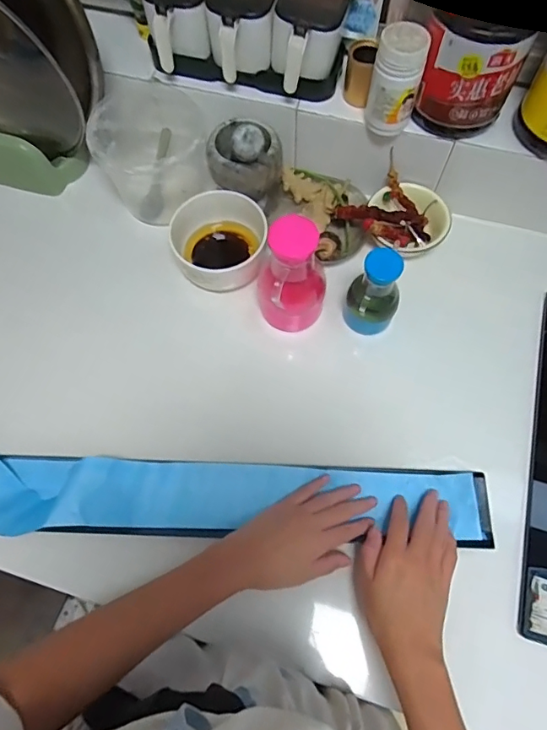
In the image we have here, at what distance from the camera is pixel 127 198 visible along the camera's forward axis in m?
0.661

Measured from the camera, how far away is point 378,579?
44.0 centimetres

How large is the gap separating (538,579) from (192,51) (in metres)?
0.723

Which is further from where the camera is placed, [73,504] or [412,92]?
[412,92]

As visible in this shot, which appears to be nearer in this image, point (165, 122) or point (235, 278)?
point (235, 278)

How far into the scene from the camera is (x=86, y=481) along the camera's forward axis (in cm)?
48.3

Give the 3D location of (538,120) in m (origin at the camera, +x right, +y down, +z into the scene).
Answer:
(0.296, -0.273, 0.514)

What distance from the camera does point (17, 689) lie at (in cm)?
32.0

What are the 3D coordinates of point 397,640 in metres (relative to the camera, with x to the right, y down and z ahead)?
(0.107, 0.238, 0.412)

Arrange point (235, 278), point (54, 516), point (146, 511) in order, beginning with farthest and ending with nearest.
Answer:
point (235, 278)
point (146, 511)
point (54, 516)

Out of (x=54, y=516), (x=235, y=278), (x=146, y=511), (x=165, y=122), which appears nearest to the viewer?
(x=54, y=516)

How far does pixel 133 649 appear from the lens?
0.372 m

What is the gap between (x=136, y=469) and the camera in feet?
1.715

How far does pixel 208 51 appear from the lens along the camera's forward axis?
58.4cm

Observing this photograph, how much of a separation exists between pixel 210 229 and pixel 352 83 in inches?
9.92

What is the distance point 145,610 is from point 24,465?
0.853 ft

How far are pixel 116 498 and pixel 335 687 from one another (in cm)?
28.6

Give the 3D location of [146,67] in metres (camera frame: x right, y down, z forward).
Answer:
(-0.179, -0.421, 0.651)

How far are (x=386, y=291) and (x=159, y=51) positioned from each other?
403mm

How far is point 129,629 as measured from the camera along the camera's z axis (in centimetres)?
37.3

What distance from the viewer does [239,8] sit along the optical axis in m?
0.530

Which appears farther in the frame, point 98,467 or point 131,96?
point 131,96

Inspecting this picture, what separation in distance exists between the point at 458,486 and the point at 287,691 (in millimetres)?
264
